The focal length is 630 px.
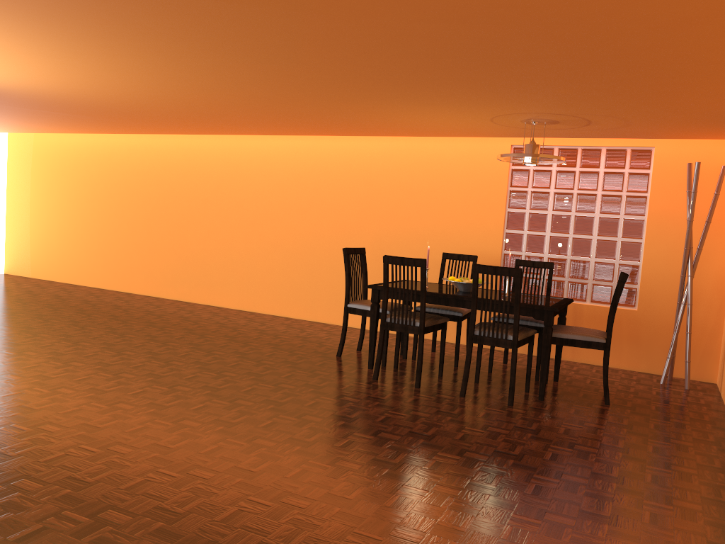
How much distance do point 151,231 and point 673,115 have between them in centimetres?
532

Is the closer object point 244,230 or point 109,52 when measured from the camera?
point 109,52

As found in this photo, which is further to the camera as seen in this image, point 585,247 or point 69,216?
point 69,216

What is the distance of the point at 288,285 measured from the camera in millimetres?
6186

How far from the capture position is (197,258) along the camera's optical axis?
21.9 ft

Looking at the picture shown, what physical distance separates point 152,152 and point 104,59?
12.7 feet

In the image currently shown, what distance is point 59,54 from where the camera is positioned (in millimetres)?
3109

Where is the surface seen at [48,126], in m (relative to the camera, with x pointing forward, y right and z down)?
(6.29, -3.15, -1.46)

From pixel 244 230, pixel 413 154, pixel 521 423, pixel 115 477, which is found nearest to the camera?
pixel 115 477

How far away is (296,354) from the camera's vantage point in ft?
15.0

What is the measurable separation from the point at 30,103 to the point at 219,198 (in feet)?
6.73

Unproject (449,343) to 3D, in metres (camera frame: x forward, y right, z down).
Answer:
(5.43, 0.76, 0.62)

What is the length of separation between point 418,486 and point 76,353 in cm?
271

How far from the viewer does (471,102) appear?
355cm

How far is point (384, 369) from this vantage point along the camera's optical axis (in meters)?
4.31

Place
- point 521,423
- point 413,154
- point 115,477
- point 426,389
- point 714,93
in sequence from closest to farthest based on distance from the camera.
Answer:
point 115,477, point 714,93, point 521,423, point 426,389, point 413,154

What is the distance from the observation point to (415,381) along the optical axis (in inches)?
153

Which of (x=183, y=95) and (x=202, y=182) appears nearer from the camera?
(x=183, y=95)

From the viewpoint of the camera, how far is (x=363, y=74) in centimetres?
307

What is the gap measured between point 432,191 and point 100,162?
405cm

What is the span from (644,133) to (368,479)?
305 centimetres

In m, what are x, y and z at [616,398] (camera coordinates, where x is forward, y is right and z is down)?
(3.98, 1.61, 0.80)

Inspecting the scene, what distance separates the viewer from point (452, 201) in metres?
5.43
